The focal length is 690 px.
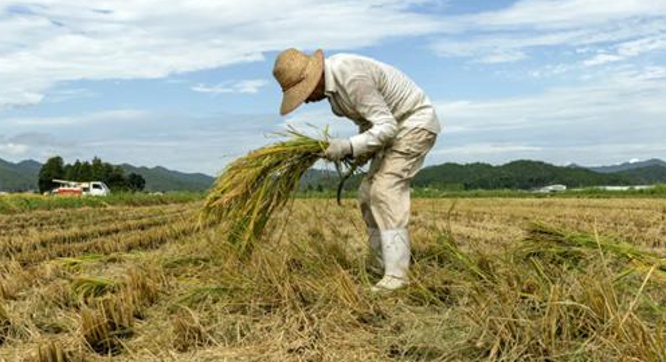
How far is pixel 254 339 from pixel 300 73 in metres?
1.75

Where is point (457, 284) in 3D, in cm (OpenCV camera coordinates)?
(71, 60, 396)

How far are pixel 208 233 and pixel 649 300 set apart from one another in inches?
109

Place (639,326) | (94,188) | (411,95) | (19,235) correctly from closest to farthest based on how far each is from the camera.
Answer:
(639,326)
(411,95)
(19,235)
(94,188)

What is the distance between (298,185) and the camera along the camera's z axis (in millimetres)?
4691

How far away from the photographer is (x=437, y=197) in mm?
33364

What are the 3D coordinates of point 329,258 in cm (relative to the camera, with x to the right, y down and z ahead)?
(-2, 51, 458)

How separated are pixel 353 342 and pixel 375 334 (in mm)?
213

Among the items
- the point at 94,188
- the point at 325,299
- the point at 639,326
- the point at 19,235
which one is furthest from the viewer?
the point at 94,188

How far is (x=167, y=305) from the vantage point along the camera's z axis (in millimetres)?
3921

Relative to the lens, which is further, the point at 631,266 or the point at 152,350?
the point at 631,266

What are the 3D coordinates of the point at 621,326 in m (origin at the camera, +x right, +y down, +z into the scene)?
(1.12, 0.57, 2.67)

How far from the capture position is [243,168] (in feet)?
14.9

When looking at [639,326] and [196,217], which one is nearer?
[639,326]

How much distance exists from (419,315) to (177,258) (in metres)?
2.06

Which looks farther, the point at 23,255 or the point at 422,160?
the point at 23,255

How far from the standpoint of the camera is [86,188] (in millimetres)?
37646

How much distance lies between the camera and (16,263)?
5976 millimetres

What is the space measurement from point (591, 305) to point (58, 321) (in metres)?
2.69

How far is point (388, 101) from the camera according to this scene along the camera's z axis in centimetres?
454

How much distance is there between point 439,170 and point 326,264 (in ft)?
212

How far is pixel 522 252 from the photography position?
438 cm

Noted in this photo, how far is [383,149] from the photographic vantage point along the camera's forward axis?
452cm
